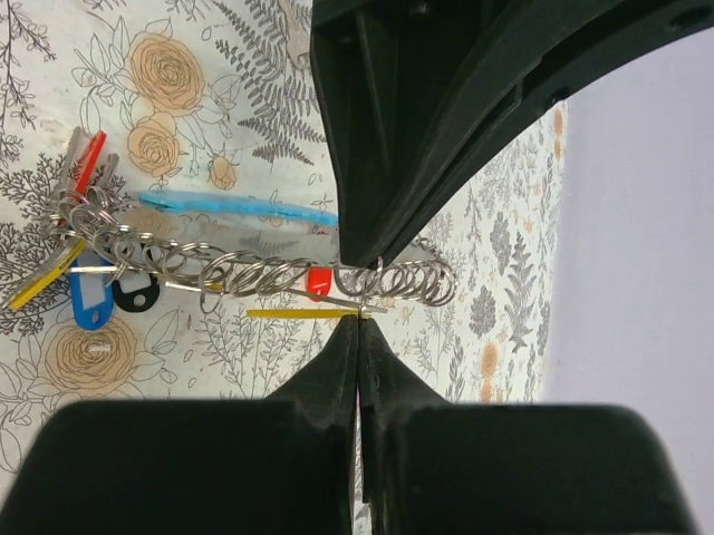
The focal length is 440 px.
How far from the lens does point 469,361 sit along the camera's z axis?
469mm

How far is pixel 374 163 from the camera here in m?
0.139

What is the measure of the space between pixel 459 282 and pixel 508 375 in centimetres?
17.1

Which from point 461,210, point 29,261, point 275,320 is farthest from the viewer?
point 461,210

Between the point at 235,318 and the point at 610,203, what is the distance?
23.49 inches

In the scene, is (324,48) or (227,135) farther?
(227,135)

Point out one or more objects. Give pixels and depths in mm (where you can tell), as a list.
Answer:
- keyring [268,271]
- long blue strip [234,208]: 257 mm

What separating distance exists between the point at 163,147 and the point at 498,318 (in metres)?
0.411

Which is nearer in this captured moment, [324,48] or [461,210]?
[324,48]

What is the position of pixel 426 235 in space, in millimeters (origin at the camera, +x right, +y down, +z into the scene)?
(60, -34, 403)

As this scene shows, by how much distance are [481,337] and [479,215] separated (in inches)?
5.30

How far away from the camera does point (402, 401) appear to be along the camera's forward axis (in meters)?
0.078

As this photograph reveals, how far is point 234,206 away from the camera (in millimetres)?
257

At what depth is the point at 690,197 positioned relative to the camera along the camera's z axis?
1.878 feet

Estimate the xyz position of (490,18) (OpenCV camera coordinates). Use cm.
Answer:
(2.9, -5.8, 9.8)

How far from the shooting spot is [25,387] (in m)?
0.186

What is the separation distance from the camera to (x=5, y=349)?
18.0 cm

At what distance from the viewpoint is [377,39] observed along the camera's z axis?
12.4 centimetres
